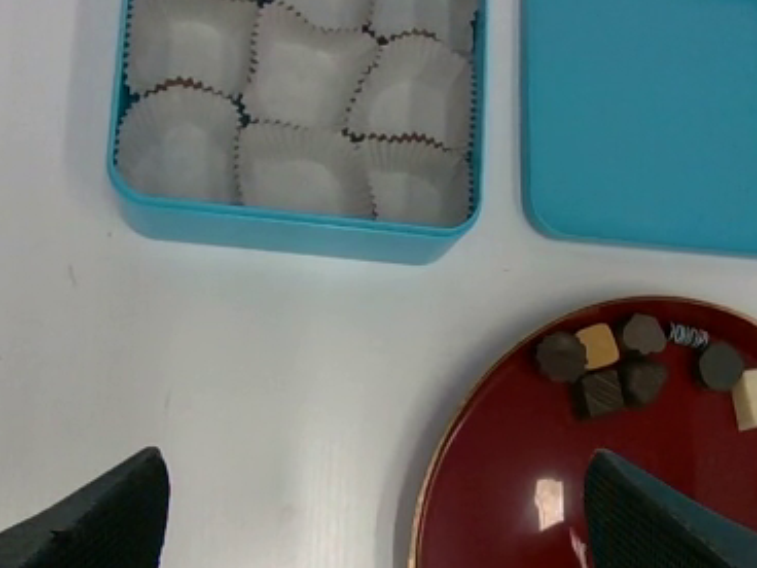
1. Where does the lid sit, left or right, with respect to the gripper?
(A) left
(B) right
(B) right
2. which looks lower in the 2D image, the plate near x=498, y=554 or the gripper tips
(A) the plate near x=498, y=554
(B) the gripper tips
(A) the plate near x=498, y=554
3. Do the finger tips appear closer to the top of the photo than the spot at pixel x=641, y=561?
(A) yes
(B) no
(A) yes
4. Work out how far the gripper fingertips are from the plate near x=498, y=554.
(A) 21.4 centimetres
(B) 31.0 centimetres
(B) 31.0 centimetres
